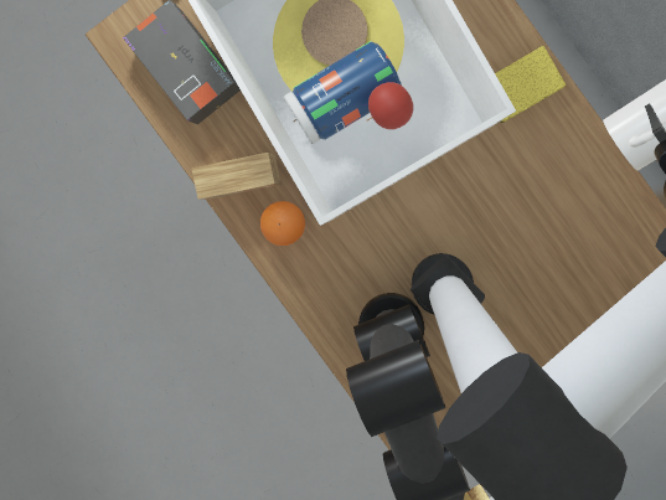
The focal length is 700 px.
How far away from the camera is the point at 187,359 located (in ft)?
6.219

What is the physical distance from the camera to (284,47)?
106.9 centimetres

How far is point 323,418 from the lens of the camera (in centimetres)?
188.1

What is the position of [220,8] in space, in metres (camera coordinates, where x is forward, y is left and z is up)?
(1.133, 0.184, 0.396)

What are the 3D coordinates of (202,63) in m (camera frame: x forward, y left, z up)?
(1.084, 0.203, 0.291)

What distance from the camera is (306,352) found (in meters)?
1.871

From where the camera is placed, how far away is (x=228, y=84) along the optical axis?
1.084 meters

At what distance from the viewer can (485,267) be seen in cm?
114.0

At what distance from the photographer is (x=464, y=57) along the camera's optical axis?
977 mm

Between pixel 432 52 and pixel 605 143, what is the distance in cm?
31.8

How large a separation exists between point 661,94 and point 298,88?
471 mm

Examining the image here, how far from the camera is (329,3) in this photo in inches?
41.15

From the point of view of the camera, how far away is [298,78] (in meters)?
1.074

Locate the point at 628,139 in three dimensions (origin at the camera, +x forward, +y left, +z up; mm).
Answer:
(791, -342, 128)
